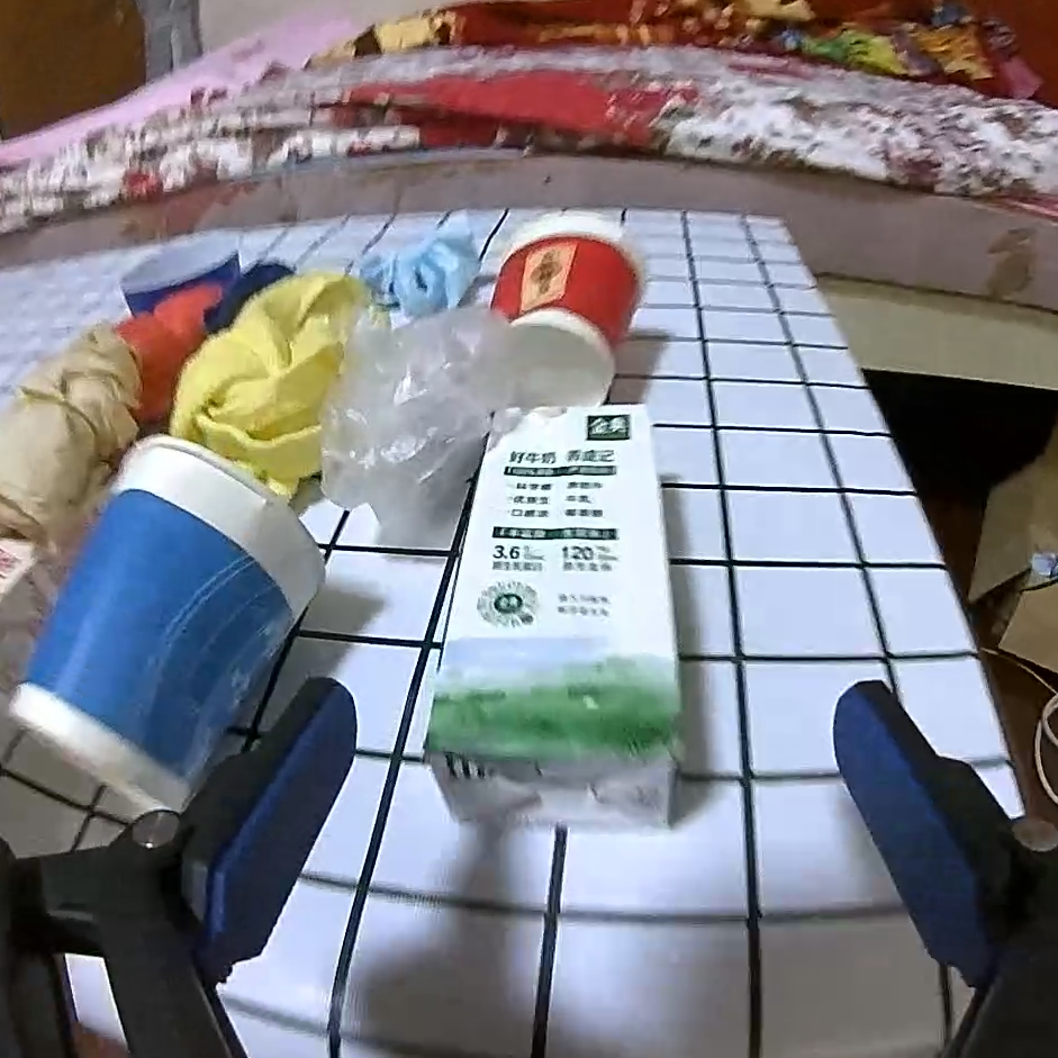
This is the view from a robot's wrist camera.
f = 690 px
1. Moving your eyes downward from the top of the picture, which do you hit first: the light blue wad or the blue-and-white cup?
The light blue wad
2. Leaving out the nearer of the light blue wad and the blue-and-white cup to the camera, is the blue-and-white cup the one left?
No
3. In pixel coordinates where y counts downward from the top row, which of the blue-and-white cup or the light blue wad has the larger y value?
The blue-and-white cup
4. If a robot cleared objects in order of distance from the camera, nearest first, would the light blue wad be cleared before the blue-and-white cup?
No
